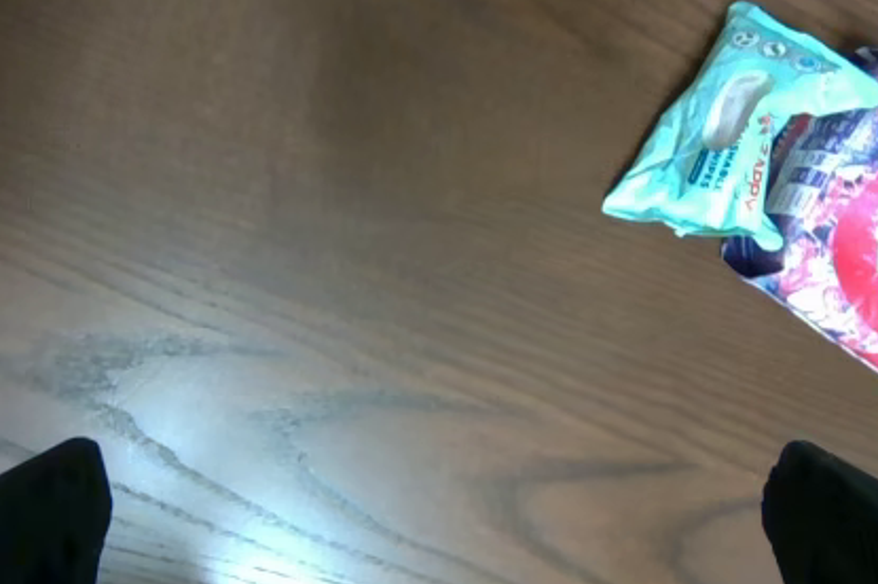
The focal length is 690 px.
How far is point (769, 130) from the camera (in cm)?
30.3
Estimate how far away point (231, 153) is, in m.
0.312
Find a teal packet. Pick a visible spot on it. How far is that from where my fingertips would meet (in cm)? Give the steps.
Where the fingertips would meet: at (428, 480), depth ≈ 9.5 cm
Teal packet: at (692, 185), depth ≈ 31.5 cm
Forward = object depth - fingertip depth = 31.5 - 9.5 = 22.0 cm
Right of the fingertips ≈ 11.9 cm
Down from the fingertips ≈ -5.7 cm
Straight-line distance = sqrt(forward^2 + right^2 + down^2) = sqrt(22.0^2 + 11.9^2 + (-5.7)^2) = 25.7 cm
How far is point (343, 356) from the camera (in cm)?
32.4
